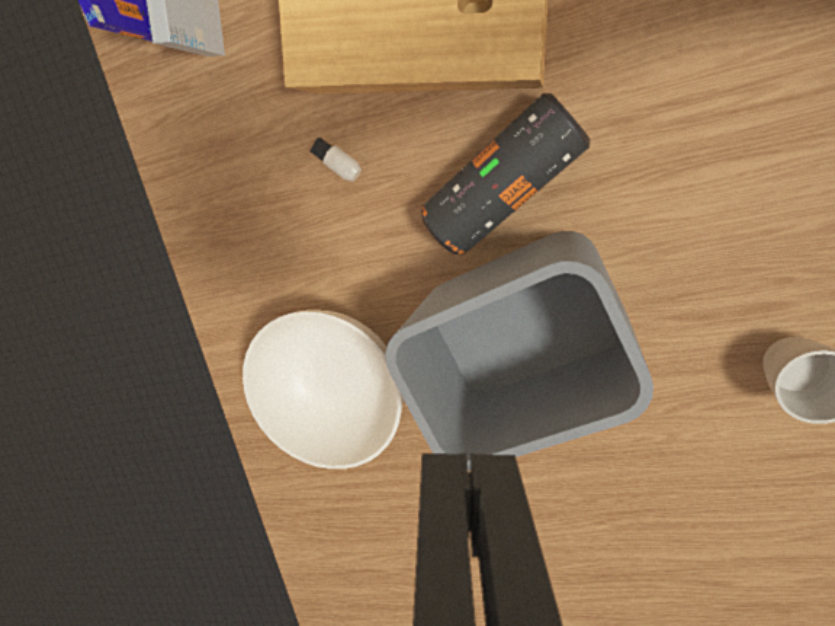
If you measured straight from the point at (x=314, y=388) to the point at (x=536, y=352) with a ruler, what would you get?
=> 0.228 m
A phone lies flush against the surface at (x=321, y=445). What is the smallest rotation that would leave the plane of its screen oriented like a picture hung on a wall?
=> 24 deg
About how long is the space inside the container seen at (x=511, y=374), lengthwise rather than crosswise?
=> 0.147 m
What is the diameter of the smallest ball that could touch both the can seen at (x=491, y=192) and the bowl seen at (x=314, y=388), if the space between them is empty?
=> 0.100 m
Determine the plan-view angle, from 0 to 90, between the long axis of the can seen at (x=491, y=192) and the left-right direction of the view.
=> 43 deg
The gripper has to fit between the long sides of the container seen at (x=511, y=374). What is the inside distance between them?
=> 0.102 m
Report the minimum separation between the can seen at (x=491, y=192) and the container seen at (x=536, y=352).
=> 0.019 m
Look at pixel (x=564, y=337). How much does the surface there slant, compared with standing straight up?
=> 90 deg
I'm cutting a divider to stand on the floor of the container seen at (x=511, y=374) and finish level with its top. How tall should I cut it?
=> 0.108 m
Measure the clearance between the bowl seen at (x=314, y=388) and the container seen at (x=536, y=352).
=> 0.028 m
